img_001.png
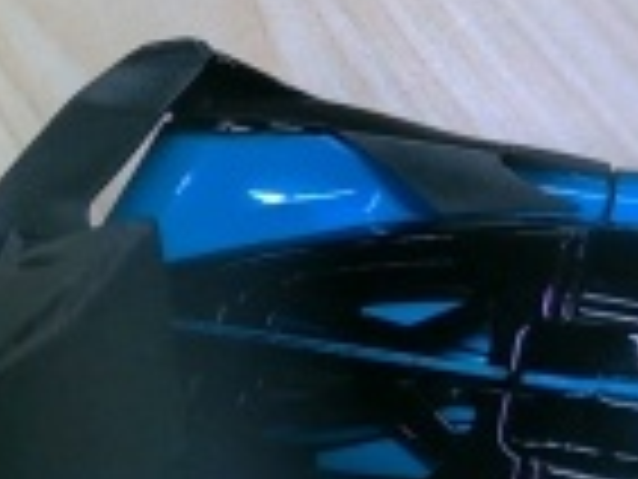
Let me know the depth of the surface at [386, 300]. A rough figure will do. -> 0.10 meters
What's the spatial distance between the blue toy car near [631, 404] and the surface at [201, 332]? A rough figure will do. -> 0.04 meters
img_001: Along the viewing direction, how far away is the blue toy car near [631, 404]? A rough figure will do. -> 0.08 meters
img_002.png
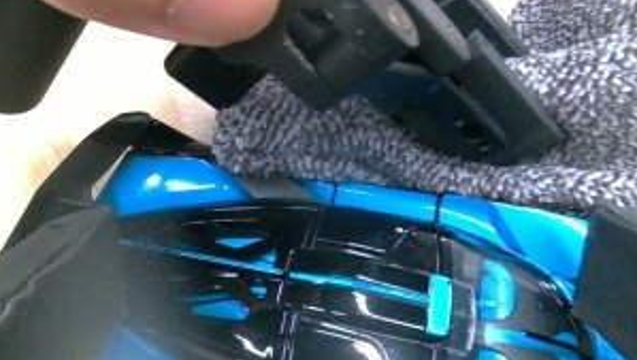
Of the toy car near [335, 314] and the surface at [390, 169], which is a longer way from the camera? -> the surface at [390, 169]
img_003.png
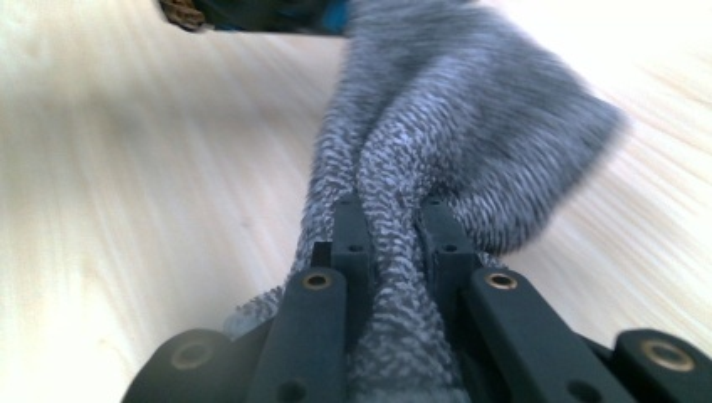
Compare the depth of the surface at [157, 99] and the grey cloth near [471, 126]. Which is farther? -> the surface at [157, 99]
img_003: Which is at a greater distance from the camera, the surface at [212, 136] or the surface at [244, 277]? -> the surface at [212, 136]
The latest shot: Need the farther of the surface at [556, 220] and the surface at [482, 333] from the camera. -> the surface at [556, 220]
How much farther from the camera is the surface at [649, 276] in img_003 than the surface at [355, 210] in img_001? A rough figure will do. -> 0.05 meters
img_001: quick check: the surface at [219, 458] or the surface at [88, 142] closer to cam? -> the surface at [219, 458]
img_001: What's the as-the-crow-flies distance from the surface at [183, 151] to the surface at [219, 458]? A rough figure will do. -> 0.04 meters
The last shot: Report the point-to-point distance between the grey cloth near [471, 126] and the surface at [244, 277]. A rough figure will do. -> 0.13 meters
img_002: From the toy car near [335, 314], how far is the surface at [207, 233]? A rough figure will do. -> 0.03 meters
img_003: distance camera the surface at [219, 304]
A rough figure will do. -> 0.17 meters
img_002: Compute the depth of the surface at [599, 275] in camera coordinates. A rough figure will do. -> 0.08 meters
